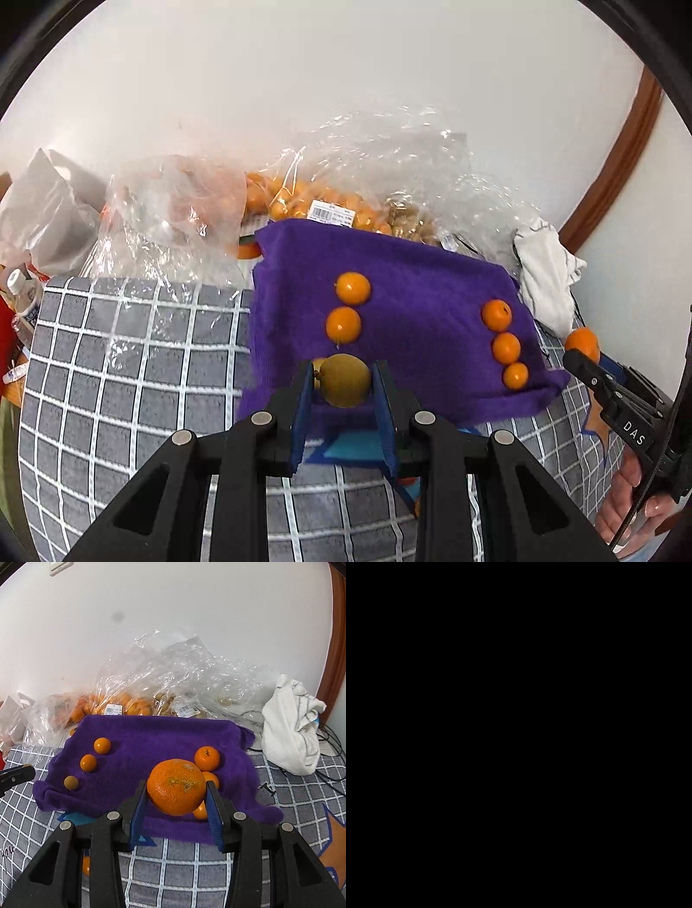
Q: What is the depth value of the point at [308, 229]?
[A] 29 centimetres
[B] 56 centimetres
A: A
Q: Which one is less deep in the scene, the point at [216, 317] or the yellowish-brown fruit near [345, 379]?
[A] the point at [216, 317]
[B] the yellowish-brown fruit near [345, 379]
A: B
Q: Can you tell how far the point at [499, 490] is from the camera?
[A] 5 centimetres
[B] 15 centimetres
[C] 26 centimetres
[D] 8 centimetres
A: A
